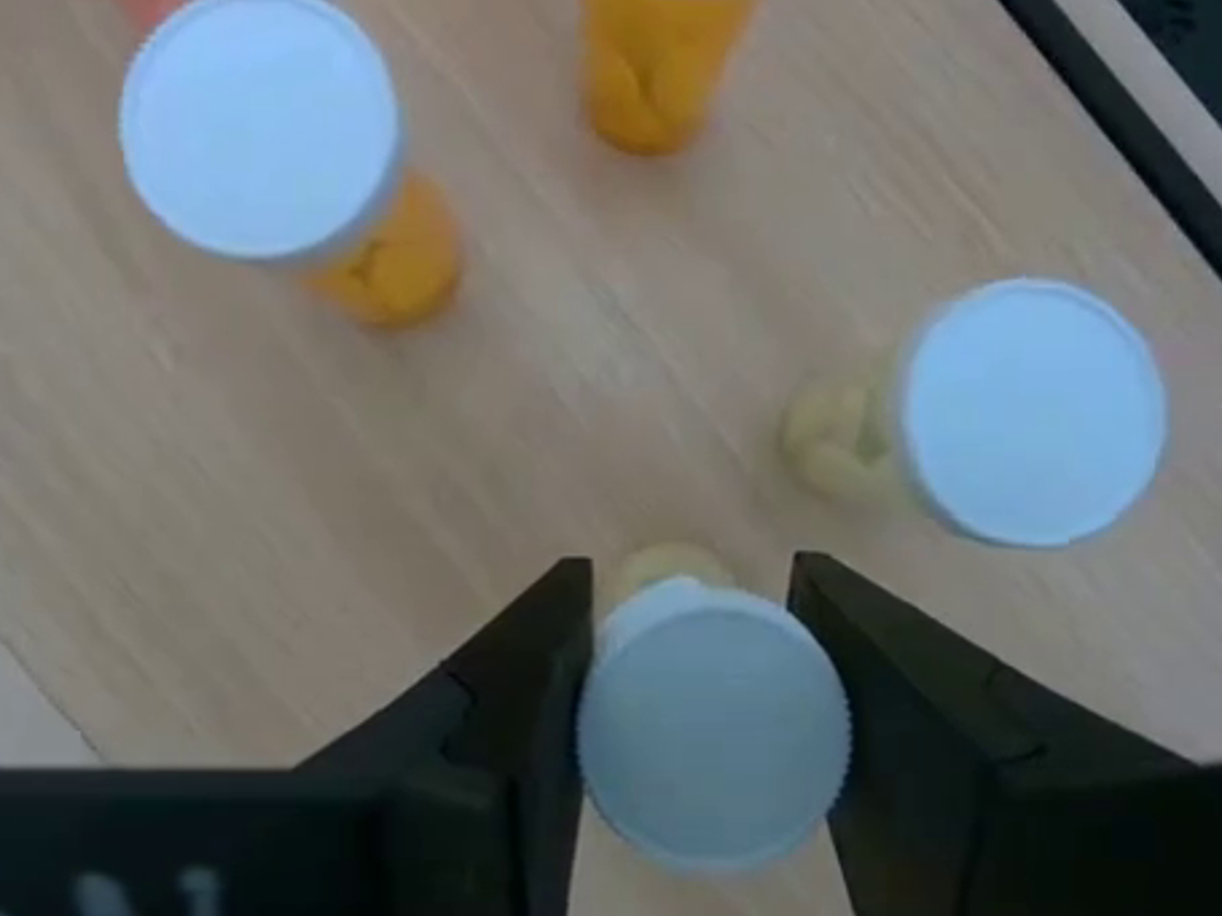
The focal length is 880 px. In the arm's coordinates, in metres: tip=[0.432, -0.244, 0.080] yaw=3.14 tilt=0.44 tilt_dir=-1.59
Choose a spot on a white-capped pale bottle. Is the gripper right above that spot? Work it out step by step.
White-capped pale bottle: pixel (710, 718)
Spot straight below the gripper: (693, 593)
Offset right in the image: about -0.001 m
Offset up in the image: about -0.009 m
Image right, in the arm's axes = (cos(yaw), sin(yaw)) = (cos(3.14), sin(3.14)) = (-1.000, 0.002)
Image up, in the arm's axes = (-sin(yaw), cos(yaw)) = (-0.002, -1.000)
Move = offset right * image right + offset up * image up = -0.001 * (-1.000, 0.002) + (-0.009) * (-0.002, -1.000) = (0.001, 0.009) m
New position = tip + move = (0.432, -0.244) + (0.001, 0.009) = (0.433, -0.235) m
Distance to move = sqrt(0.001^2 + 0.009^2) = 0.009 m
Lined up (within 0.02 m)? 0.009 < 0.02, so yes
